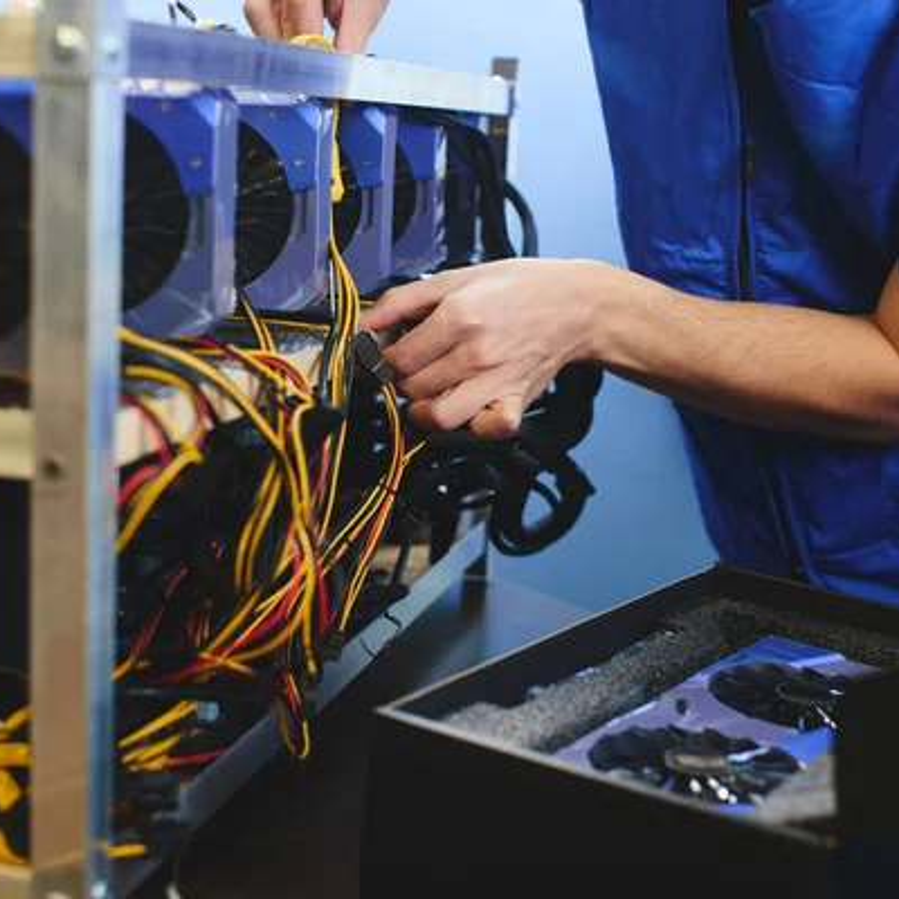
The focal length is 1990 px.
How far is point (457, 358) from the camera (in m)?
1.30
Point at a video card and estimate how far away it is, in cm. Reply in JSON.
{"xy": [729, 724], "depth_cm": 111.9}
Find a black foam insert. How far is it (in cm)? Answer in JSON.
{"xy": [666, 670], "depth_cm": 118.2}
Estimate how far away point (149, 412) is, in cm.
100.1
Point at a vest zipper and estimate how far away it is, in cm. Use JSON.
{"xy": [749, 300], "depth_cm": 146.8}
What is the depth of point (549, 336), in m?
1.36
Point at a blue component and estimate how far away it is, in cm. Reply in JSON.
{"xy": [309, 198], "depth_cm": 122.2}
